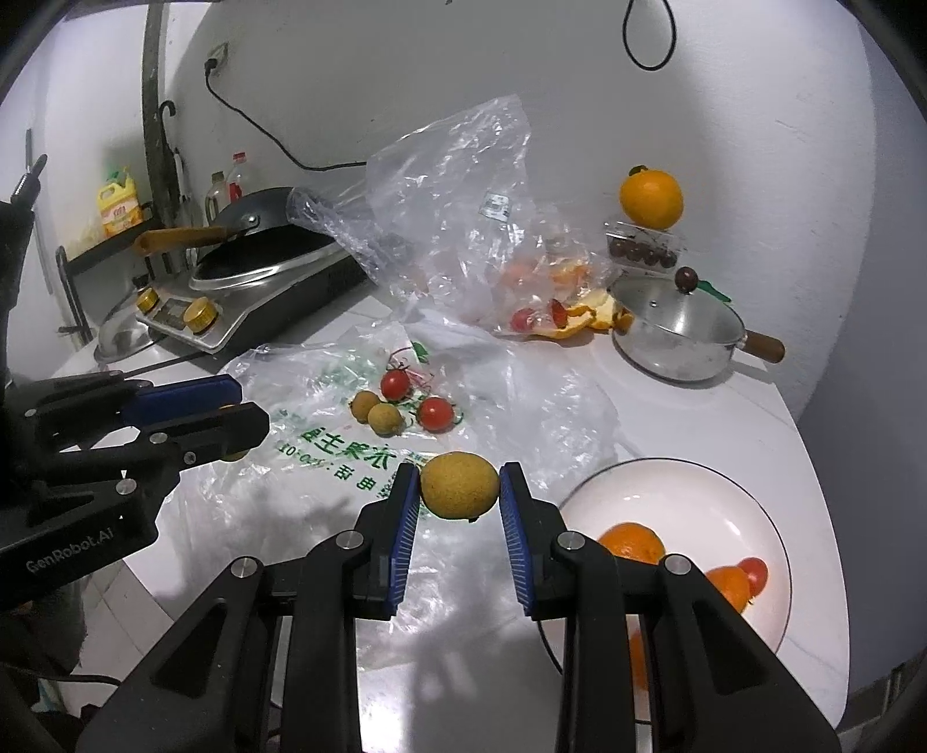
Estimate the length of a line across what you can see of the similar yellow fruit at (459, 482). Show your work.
True span: about 2.3 cm
Edges: (457, 520), (462, 451)
Span in the image = sqrt((462 - 457)^2 + (520 - 451)^2) = 69 px
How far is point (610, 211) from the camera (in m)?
0.527
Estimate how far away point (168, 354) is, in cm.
41.2
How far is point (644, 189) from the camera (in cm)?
39.1
